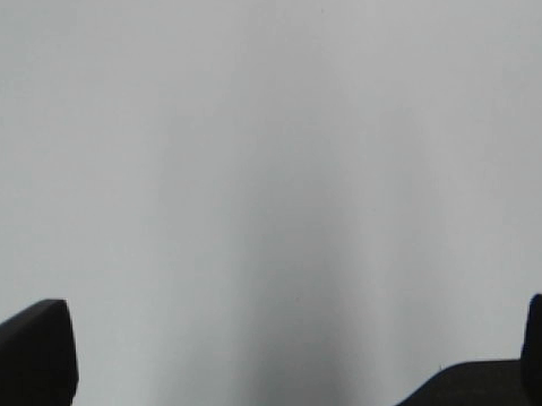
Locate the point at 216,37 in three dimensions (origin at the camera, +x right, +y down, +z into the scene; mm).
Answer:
(-32, -99, 335)

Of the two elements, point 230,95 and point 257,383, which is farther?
point 230,95

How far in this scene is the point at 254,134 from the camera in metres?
0.319

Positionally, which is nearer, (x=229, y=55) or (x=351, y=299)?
(x=351, y=299)

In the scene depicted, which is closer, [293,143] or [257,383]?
[257,383]

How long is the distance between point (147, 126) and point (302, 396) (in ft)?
0.550

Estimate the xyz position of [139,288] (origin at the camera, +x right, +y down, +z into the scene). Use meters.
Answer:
(-0.067, 0.044, 0.293)

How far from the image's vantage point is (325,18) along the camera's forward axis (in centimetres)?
34.2

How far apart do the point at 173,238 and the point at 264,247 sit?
0.158 ft

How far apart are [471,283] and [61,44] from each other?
0.877ft

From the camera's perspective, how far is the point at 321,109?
1.067 feet

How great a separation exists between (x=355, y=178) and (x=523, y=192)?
0.097 metres

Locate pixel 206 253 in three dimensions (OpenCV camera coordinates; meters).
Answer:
(-0.034, 0.027, 0.299)

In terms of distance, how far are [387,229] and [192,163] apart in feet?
0.375

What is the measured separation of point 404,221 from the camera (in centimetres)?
30.9

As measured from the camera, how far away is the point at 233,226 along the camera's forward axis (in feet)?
0.997

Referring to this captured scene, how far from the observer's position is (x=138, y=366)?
0.282 m

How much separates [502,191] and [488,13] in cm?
11.6

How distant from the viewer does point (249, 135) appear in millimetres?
319

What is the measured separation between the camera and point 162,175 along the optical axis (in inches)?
12.21

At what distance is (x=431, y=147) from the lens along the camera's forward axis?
321mm
